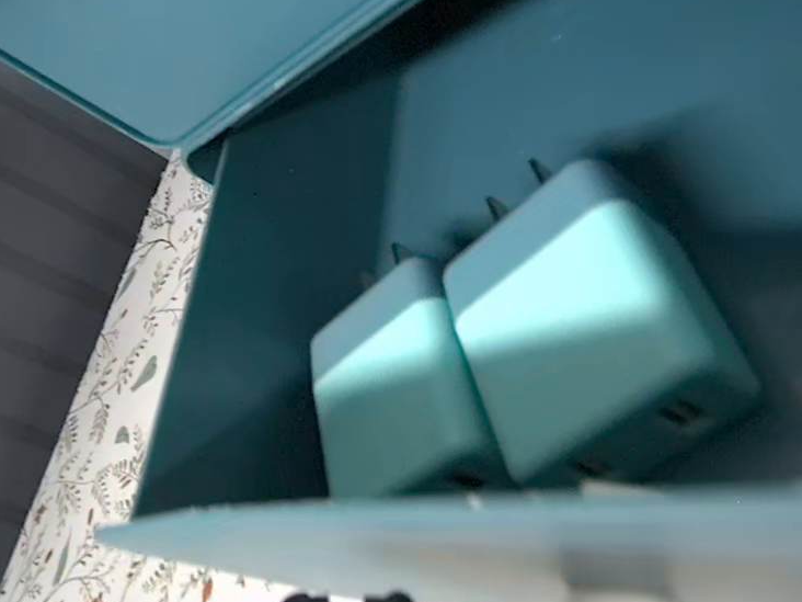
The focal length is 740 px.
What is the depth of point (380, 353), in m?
0.140
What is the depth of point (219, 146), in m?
0.172
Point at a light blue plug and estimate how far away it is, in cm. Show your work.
Location: (606, 358)
Opposite edges: (480, 393), (693, 268)
Size in pixels = sqrt((693 - 480)^2 + (393 - 268)^2) = 247 px
Physical size ≈ 3.8 cm
Depth = focal length * physical size / size in pixels = 740 * 3.8 / 247 = 11.4 cm
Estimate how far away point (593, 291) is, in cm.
11.3
